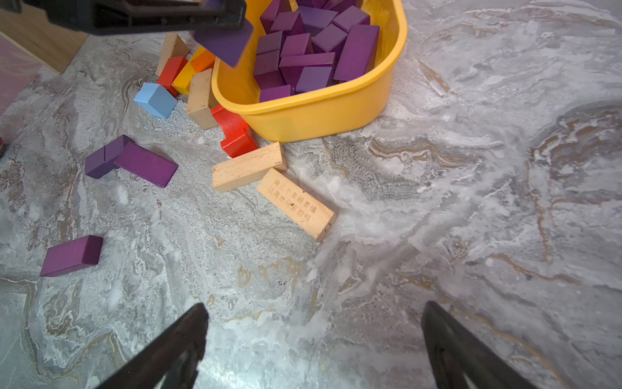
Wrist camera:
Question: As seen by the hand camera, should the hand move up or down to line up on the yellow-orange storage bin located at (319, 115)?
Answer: Up

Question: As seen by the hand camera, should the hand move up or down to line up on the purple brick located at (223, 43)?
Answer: Up

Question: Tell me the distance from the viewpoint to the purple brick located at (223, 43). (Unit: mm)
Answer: 142 millimetres

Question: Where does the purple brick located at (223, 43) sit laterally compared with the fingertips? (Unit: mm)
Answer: Left 59 millimetres

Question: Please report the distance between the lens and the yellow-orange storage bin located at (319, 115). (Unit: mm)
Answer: 181 millimetres

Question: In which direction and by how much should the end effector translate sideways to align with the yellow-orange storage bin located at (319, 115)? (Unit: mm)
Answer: Right 6 millimetres

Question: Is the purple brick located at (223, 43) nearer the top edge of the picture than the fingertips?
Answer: Yes

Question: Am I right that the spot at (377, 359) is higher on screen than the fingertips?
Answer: No

